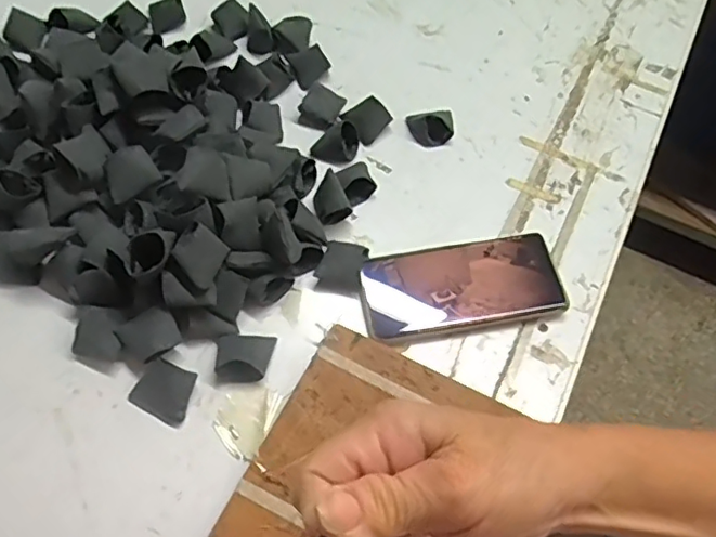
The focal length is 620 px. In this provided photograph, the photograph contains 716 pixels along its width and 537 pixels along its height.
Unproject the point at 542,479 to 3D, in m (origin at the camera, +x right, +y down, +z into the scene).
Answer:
(0.068, 0.077, 0.226)

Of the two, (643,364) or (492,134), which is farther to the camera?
(643,364)

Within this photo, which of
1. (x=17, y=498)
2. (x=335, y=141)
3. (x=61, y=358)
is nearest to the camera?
(x=17, y=498)

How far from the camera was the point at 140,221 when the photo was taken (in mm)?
495

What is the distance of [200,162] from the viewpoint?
0.469m

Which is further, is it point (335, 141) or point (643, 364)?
point (643, 364)

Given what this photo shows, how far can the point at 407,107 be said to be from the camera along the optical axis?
612 mm

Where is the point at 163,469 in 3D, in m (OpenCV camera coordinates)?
(-0.134, 0.139, 0.431)

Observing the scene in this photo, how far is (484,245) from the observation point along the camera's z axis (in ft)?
1.694

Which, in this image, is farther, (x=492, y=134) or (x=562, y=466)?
(x=492, y=134)

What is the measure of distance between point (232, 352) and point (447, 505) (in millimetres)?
274

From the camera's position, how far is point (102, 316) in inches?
18.43

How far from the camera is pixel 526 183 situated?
22.36 inches

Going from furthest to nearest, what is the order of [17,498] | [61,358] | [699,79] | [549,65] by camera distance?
[699,79]
[549,65]
[61,358]
[17,498]

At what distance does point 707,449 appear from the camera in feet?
0.891

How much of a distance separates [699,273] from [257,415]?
4.063ft

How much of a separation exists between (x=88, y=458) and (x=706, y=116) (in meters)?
1.218

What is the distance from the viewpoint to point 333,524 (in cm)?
20.8

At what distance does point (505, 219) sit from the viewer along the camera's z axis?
0.548m

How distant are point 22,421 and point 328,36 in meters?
0.461

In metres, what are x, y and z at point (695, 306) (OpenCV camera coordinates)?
(0.746, 0.085, 1.349)

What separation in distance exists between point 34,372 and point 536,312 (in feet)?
1.255

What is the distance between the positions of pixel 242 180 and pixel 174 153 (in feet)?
0.208
